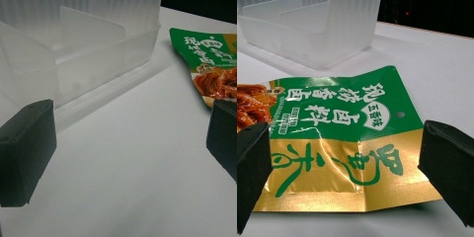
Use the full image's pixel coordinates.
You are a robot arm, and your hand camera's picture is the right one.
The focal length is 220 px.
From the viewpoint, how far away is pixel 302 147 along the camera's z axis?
0.16 meters

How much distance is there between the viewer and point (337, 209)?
13.3 cm

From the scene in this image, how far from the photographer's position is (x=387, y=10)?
1.77m

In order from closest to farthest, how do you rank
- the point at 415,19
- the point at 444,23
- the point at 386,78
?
the point at 386,78 → the point at 444,23 → the point at 415,19

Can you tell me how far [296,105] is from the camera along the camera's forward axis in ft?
0.66

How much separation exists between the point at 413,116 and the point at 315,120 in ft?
0.27

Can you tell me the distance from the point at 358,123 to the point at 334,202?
0.237 feet

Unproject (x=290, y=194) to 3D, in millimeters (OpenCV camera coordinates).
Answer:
(-42, 50, 136)

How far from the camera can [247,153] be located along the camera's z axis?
2.61 inches

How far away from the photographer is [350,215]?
137mm

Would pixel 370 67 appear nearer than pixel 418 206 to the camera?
No

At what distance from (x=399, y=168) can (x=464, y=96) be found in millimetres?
151

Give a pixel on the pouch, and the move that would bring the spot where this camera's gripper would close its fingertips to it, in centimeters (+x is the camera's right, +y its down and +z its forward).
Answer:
[316, 133], offset (-2.6, 0.6, 5.8)

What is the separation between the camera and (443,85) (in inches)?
10.64

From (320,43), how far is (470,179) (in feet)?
0.78

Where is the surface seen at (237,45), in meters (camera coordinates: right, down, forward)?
(-0.220, -0.138, 0.374)

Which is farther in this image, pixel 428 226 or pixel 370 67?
pixel 370 67

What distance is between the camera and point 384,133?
17.2cm
